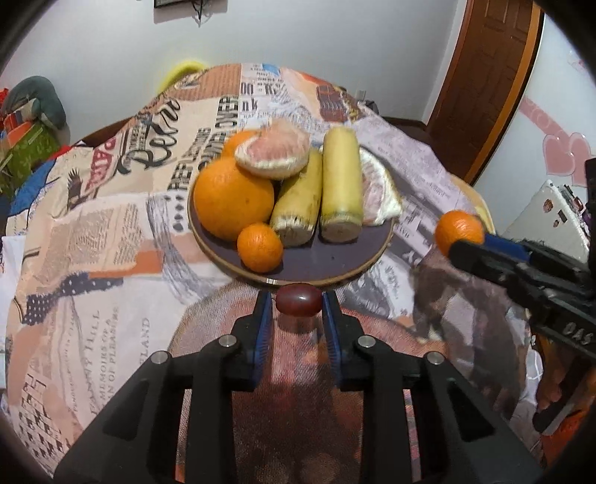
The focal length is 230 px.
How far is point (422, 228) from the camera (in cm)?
21.4
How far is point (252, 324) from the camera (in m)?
0.09
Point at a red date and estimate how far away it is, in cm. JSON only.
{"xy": [298, 303], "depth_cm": 11.7}
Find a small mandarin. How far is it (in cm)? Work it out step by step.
Pixel: (259, 246)
Edge pixels: (248, 226), (270, 271)
Span in the image = √((270 - 248)² + (271 - 226)²) = 50 px
Actual span ≈ 3.3 cm
Depth = focal length · actual span / span in the image = 230 · 3.3 / 50 = 15.2 cm
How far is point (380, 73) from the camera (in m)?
1.38
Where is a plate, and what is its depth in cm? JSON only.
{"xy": [308, 266], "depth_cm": 17.4}
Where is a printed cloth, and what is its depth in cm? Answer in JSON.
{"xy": [111, 241], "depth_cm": 15.9}
